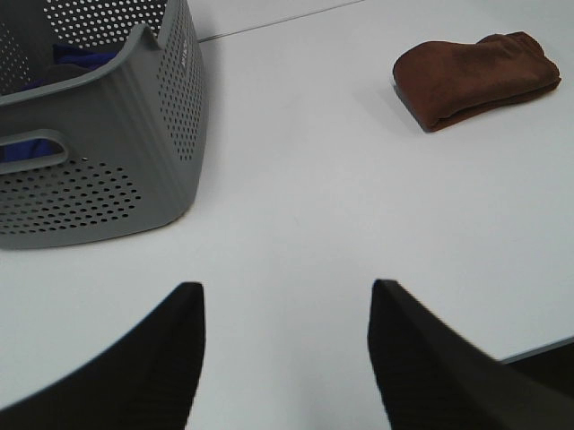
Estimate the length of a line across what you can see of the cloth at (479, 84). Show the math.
Real span: about 7.8 cm
Edges: (466, 44), (487, 109)
Span in pixels = sqrt((487 - 466)^2 + (109 - 44)^2) = 68 px
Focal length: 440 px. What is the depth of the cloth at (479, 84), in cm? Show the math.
Distance = focal length * real span / span in pixels = 440 * 7.8 / 68 = 50.5 cm
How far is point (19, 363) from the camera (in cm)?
39.0
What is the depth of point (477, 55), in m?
0.500
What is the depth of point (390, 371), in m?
0.102
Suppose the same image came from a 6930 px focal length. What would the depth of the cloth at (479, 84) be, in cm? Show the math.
Distance = focal length * real span / span in pixels = 6930 * 7.8 / 68 = 794.9 cm
